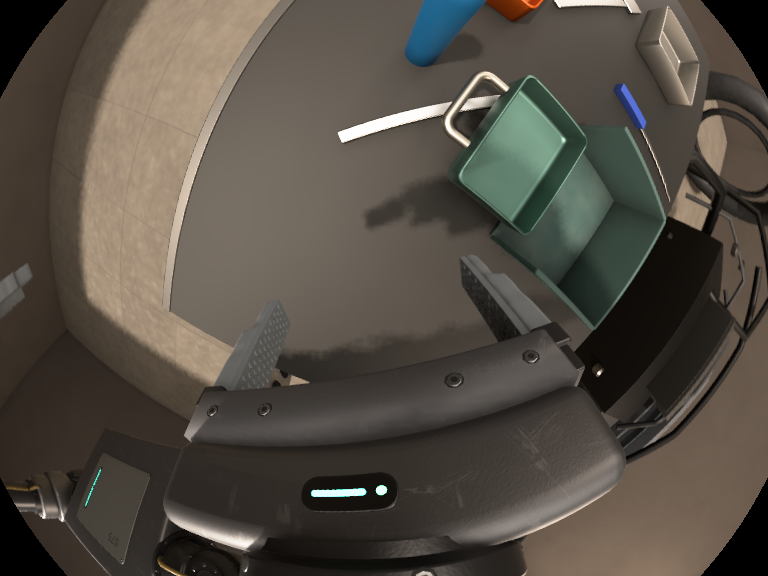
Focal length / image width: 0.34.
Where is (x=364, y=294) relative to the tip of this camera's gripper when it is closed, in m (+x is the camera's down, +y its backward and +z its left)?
(0.005, -0.169, 0.016)

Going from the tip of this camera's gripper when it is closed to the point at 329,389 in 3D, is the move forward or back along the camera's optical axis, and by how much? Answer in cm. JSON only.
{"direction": "back", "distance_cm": 8.9}

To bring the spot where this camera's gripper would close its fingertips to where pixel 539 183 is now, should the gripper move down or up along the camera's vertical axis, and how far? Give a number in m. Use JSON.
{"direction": "up", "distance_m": 0.120}

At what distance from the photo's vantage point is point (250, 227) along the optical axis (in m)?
0.270

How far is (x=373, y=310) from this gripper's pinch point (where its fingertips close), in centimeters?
18.4

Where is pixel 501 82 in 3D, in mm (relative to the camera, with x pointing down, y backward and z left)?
(-183, -161, -105)

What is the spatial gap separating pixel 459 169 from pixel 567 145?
0.155 meters

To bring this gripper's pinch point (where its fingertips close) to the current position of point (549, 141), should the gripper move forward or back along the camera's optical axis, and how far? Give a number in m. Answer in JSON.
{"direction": "forward", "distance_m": 0.063}

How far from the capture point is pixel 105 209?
85.4 cm

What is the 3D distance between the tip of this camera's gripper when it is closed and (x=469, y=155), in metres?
0.151

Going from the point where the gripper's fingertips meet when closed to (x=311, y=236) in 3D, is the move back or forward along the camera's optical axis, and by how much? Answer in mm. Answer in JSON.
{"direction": "forward", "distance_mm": 130}

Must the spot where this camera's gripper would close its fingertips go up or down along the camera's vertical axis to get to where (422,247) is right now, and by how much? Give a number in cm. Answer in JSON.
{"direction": "up", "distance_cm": 5.0}

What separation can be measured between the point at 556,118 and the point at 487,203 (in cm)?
14.0

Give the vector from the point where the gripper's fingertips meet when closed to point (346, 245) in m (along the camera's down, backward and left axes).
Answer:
(-0.051, -0.138, 0.034)

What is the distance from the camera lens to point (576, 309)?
0.223 m

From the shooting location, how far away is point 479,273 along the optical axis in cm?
12.3

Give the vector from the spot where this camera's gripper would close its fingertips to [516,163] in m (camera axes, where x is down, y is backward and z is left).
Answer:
(-0.136, -0.077, -0.150)

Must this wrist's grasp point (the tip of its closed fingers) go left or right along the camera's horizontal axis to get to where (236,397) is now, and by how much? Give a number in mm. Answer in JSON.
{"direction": "left", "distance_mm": 37}

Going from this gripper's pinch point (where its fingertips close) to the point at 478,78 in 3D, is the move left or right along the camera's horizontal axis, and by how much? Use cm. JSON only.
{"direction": "right", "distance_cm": 9.0}

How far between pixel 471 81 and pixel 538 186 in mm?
139
